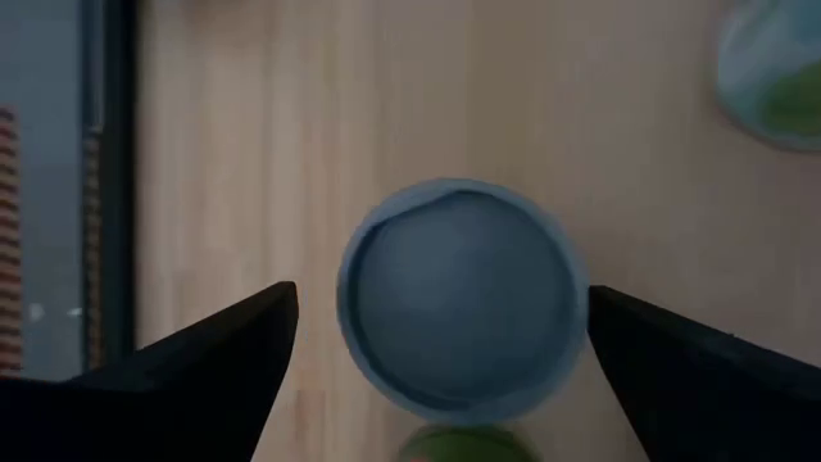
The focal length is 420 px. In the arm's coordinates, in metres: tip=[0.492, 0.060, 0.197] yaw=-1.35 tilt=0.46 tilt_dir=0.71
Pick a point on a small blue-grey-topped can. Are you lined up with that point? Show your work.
Small blue-grey-topped can: pixel (463, 288)
Going straight down, the gripper lands at: (451, 307)
Error right in the picture ≈ 0.003 m
Error up in the picture ≈ 0.005 m
Picture right, in the arm's axes = (cos(yaw), sin(yaw)) = (cos(-1.35), sin(-1.35)) = (0.219, -0.976)
Picture up, in the arm's axes = (-sin(yaw), cos(yaw)) = (0.976, 0.219)
Move = error right × picture right + error up × picture up = 0.003 × (0.219, -0.976) + 0.005 × (0.976, 0.219) = (0.006, -0.002) m
Goal = tip + move = (0.492, 0.060) + (0.006, -0.002) = (0.498, 0.058) m
Distance to move = √(0.006² + (-0.002)²) = 0.006 m
Lined up (within 0.02 m)? 0.006 < 0.02, so yes
